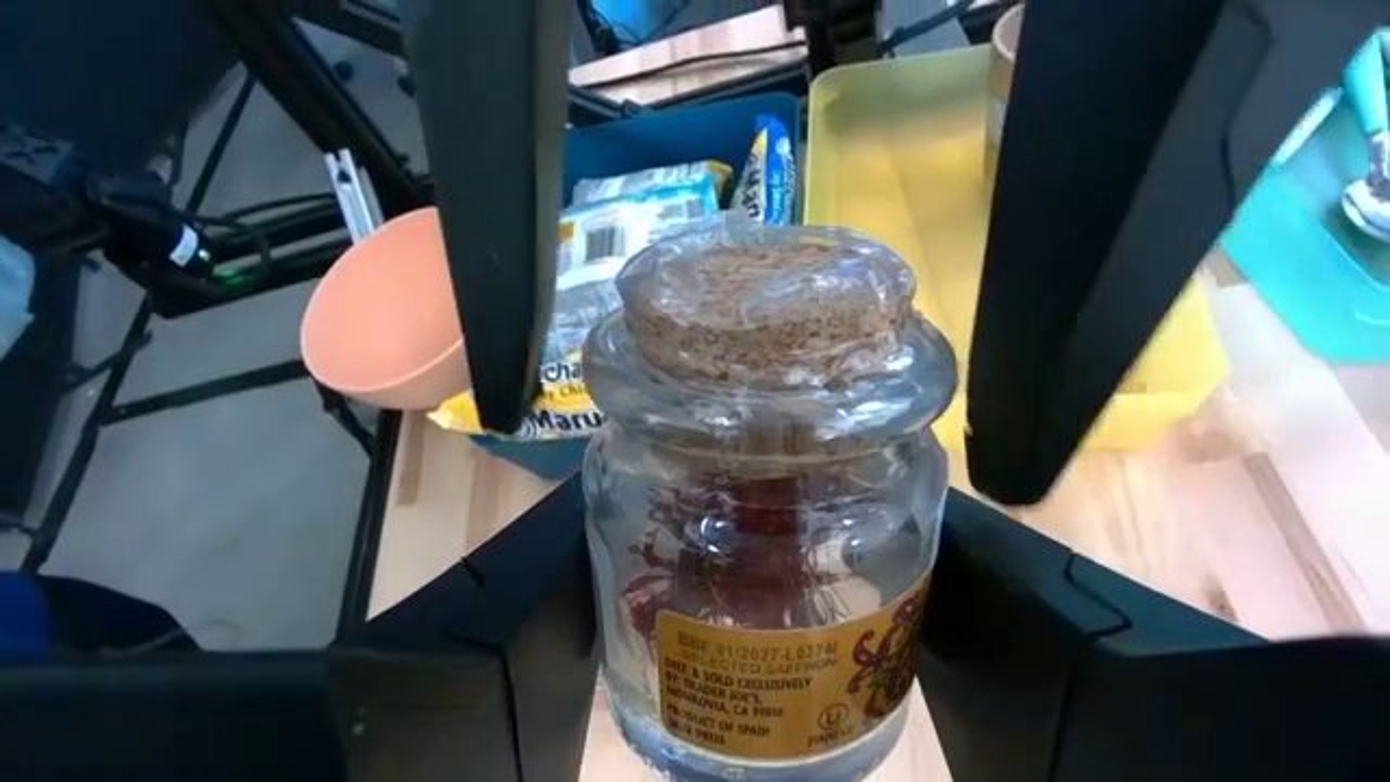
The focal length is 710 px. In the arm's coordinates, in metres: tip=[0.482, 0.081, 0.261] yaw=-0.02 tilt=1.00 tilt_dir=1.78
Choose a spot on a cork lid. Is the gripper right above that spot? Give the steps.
Cork lid: at (765, 316)
Spot straight below the gripper: (760, 505)
Offset right in the picture: about 0.014 m
Offset up in the picture: about -0.008 m, ignoring height (the point only appears above the landing spot because of the viewpoint)
Picture right, in the arm's axes = (cos(yaw), sin(yaw)) = (cos(-0.02), sin(-0.02)) = (1.000, -0.020)
Picture up, in the arm's axes = (-sin(yaw), cos(yaw)) = (0.020, 1.000)
Move = offset right * picture right + offset up * picture up = 0.014 * (1.000, -0.020) + (-0.008) * (0.020, 1.000) = (0.014, -0.008) m
Target = tip + move = (0.482, 0.081) + (0.014, -0.008) = (0.496, 0.073) m
Length of the move = sqrt(0.014^2 + (-0.008)^2) = 0.016 m
Lined up (within 0.02 m)? 0.016 < 0.02, so yes
